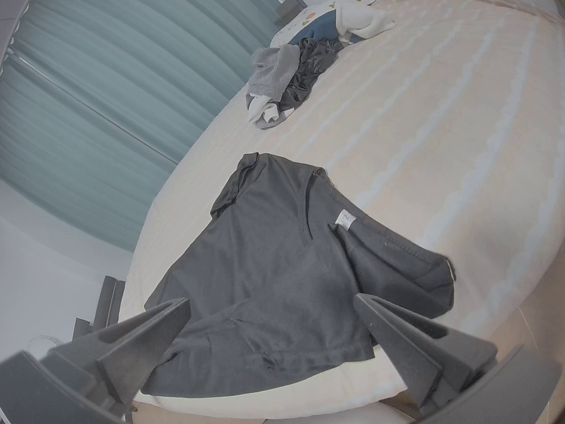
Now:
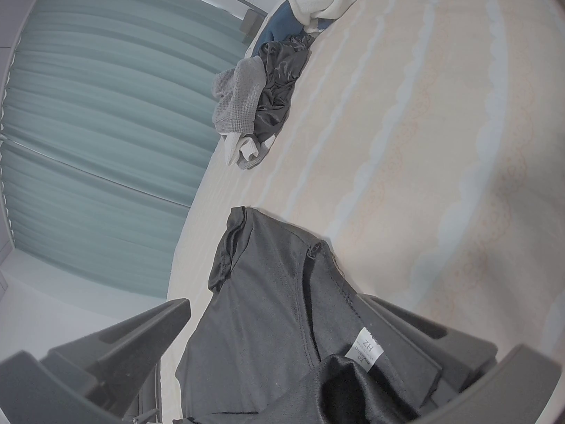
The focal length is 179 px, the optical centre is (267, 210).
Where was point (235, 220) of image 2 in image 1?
[247, 162]
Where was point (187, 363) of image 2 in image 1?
[165, 285]
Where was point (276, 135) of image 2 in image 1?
[295, 109]
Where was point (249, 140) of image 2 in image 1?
[274, 106]
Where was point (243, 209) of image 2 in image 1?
[257, 154]
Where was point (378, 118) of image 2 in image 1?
[370, 112]
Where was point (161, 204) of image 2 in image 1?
[150, 154]
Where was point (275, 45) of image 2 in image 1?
[313, 42]
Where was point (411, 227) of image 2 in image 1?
[374, 163]
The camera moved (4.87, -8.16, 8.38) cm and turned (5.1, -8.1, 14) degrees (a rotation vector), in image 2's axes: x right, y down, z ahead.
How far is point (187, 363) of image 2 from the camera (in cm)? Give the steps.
Match in image 1: (165, 285)
Lens distortion: too large to triangulate
Depth by eye: about 34.1 cm
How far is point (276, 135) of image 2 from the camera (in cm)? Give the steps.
Match in image 1: (295, 109)
Lens distortion: too large to triangulate
Depth by eye: about 31.0 cm
